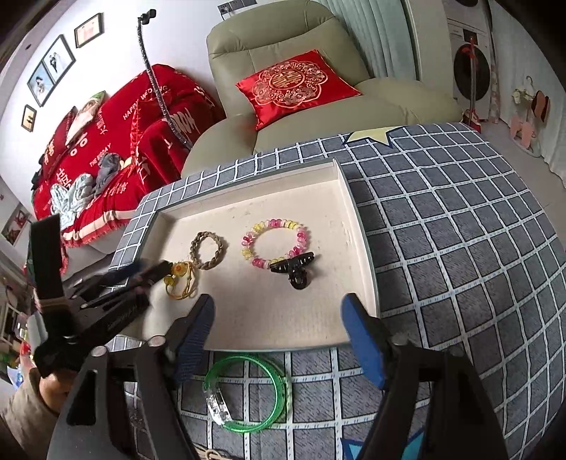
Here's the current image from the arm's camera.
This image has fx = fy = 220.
What's the distance to point (128, 320) from the camera position? Tell me briefly. About 5.3 in.
What's the z-distance of point (97, 314) from the camera? Tell me briefly. Looks like 4.6 in.
How far away does point (101, 179) sit from the point where this was shot? Tell me briefly. About 42.3 in.
So how far away from us is point (281, 301) in this picture? Tell me briefly. It's roughly 7.8 in from the lens.
Okay, point (420, 147) versus point (444, 200): which one's closer to the camera? Tell me briefly. Point (444, 200), it seems.
